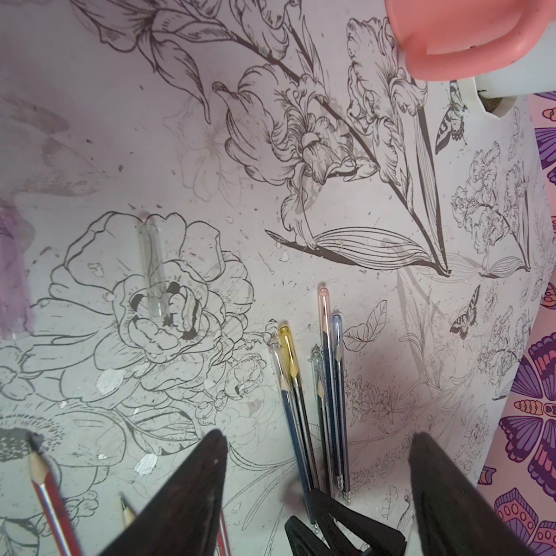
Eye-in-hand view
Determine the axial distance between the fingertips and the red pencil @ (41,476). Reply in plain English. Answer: Along the tool axis, the red pencil @ (41,476) sits beyond the tool tip by 2.8 cm.
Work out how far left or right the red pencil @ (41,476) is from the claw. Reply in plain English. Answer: I need to move sideways to line up with the red pencil @ (41,476), and the move is 13.2 cm to the left.
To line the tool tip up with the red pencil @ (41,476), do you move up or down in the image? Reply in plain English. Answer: Aiming the end effector at the red pencil @ (41,476) requires, in the camera image, a move down.
